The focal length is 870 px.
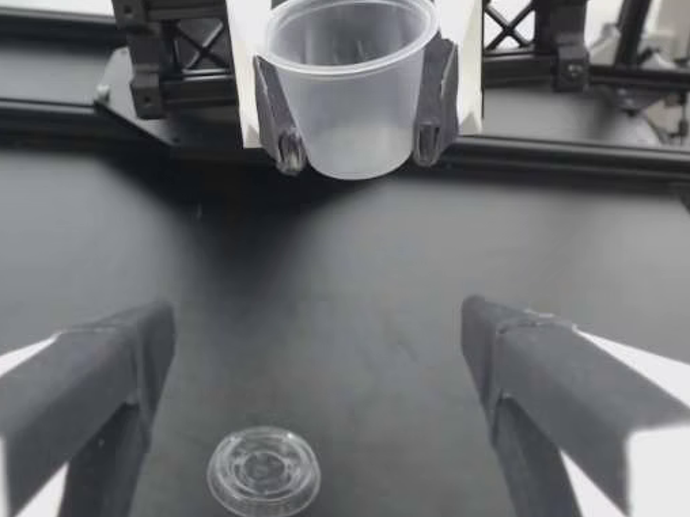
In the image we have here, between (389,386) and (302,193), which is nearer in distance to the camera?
(389,386)

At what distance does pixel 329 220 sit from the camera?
1.716 feet

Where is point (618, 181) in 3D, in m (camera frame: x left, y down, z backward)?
(-0.187, -0.053, -0.596)

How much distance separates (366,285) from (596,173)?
217 mm

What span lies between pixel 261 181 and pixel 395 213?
89mm

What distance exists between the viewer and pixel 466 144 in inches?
22.96

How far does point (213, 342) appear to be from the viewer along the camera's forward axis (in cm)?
42.4

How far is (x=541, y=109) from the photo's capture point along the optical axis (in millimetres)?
681

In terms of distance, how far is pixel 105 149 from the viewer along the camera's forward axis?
1.864 feet

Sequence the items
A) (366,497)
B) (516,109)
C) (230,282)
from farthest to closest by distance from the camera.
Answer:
(516,109) > (230,282) > (366,497)

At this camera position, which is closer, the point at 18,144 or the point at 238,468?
the point at 238,468

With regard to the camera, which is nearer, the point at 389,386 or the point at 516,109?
the point at 389,386

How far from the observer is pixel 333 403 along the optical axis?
0.397 metres

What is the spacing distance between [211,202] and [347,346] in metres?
0.148

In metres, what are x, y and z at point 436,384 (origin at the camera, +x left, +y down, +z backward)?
(-0.044, 0.060, -0.414)

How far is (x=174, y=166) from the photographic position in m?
0.559

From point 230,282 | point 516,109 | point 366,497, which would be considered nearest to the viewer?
point 366,497

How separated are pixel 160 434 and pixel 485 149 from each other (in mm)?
313

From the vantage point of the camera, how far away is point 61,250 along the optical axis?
18.65 inches

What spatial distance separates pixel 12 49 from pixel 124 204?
0.810 ft

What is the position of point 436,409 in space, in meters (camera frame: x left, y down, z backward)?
(-0.042, 0.070, -0.400)

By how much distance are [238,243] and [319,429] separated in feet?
0.487

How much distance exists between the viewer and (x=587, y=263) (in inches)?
19.99
